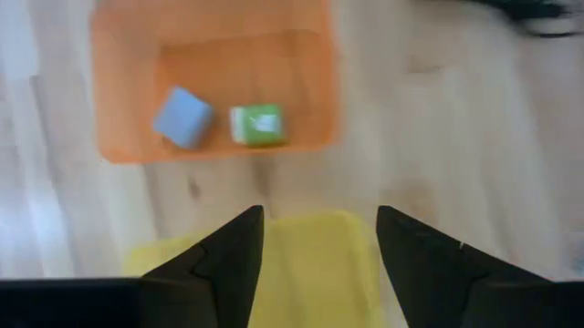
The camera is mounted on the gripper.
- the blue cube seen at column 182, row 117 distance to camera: 0.259m.
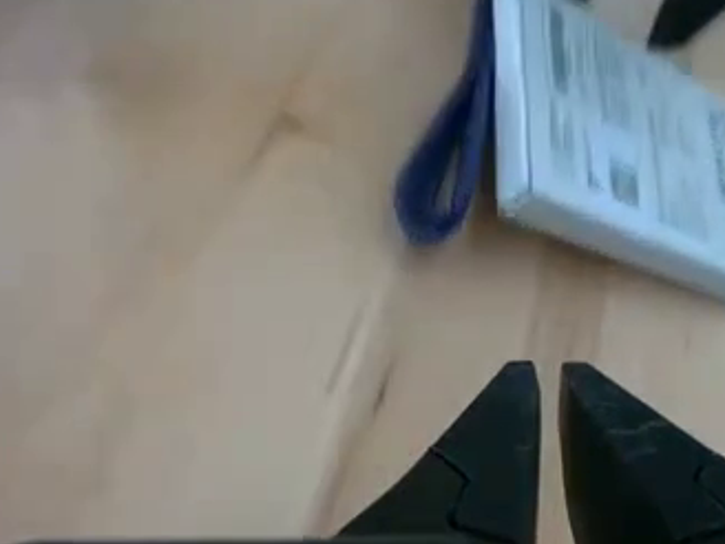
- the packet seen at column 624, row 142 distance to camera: 0.219m.
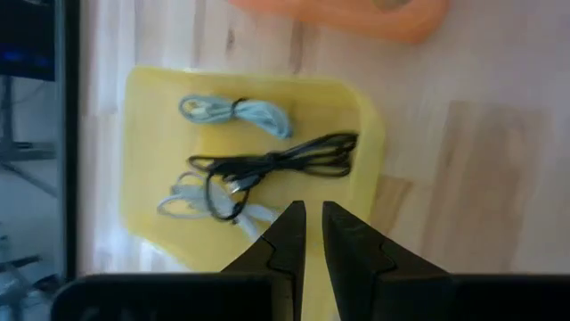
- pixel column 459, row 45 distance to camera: 0.155m.
